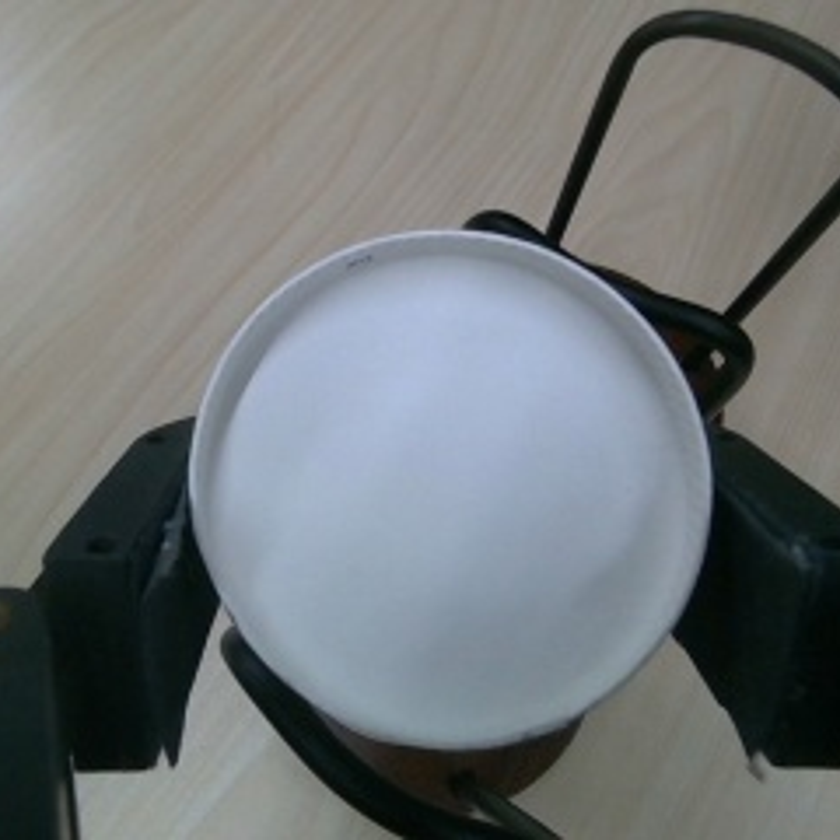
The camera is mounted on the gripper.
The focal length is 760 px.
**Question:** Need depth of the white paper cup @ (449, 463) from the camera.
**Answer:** Somewhere near 3.2 inches.

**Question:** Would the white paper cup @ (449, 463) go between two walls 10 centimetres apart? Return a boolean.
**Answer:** True

